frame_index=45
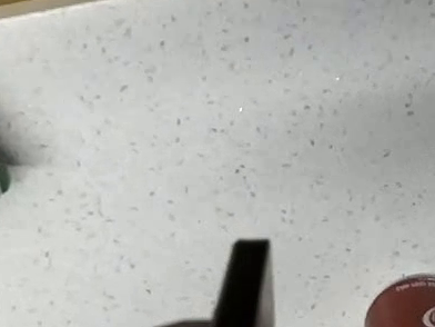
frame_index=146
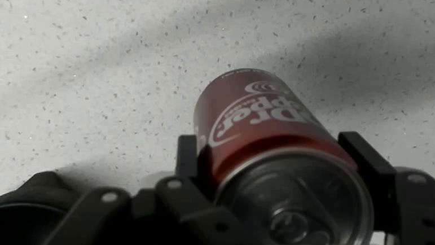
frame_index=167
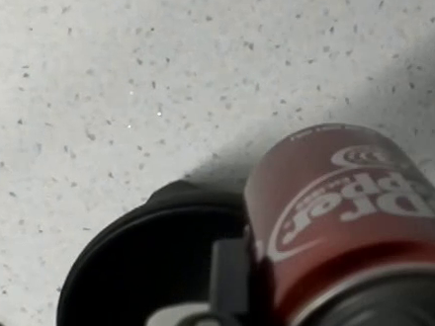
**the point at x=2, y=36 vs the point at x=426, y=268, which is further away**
The point at x=2, y=36.

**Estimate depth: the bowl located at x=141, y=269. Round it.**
11in.

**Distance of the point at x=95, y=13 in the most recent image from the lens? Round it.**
12in.

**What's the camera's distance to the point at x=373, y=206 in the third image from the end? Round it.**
16in.

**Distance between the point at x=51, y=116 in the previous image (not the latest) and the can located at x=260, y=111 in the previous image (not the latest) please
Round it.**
9in.

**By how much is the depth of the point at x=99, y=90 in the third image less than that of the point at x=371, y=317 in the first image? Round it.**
4in.

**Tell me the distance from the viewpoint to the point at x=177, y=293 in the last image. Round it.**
11in.

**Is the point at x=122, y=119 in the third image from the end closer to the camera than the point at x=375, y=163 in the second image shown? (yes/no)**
No.

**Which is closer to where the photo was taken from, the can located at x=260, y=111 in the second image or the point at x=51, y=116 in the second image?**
The can located at x=260, y=111 in the second image.

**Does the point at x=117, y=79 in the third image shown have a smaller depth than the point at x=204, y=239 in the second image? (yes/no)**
No.

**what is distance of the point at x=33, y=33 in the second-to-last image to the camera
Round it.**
11in.

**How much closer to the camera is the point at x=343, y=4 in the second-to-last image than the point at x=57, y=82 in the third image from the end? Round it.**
4in.

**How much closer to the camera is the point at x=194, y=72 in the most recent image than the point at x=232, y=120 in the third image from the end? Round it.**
3in.

